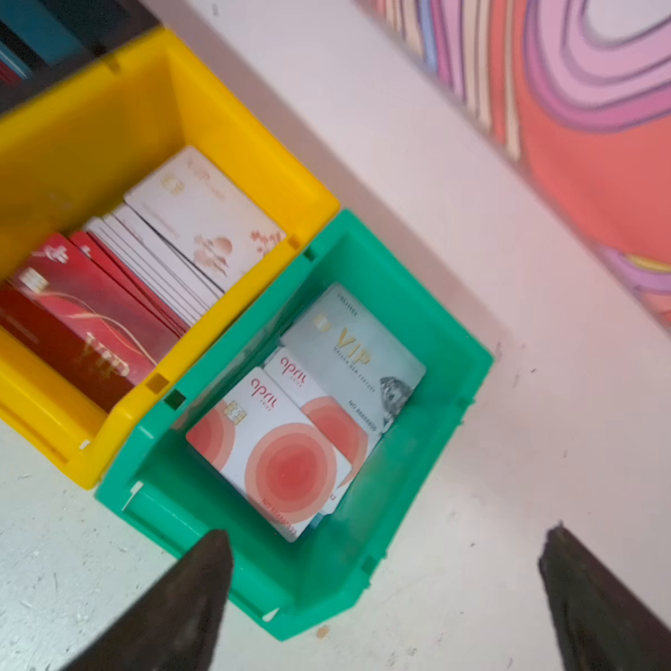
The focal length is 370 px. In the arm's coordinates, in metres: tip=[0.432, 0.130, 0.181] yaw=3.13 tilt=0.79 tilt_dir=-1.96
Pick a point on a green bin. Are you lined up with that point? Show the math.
Green bin: pixel (298, 581)
Going straight down, the gripper lands at: (302, 483)
Error right in the picture: about -0.001 m
Error up in the picture: about -0.046 m
Picture right, in the arm's axes = (cos(yaw), sin(yaw)) = (cos(3.13), sin(3.13)) = (-1.000, 0.012)
Picture up, in the arm's axes = (-sin(yaw), cos(yaw)) = (-0.012, -1.000)
Move = error right * picture right + error up * picture up = -0.001 * (-1.000, 0.012) + (-0.046) * (-0.012, -1.000) = (0.002, 0.046) m
Goal = tip + move = (0.432, 0.130) + (0.002, 0.046) = (0.434, 0.176) m
Distance to move = sqrt(0.002^2 + 0.046^2) = 0.046 m
Lined up (within 0.02 m)? 0.046 >= 0.02, so no
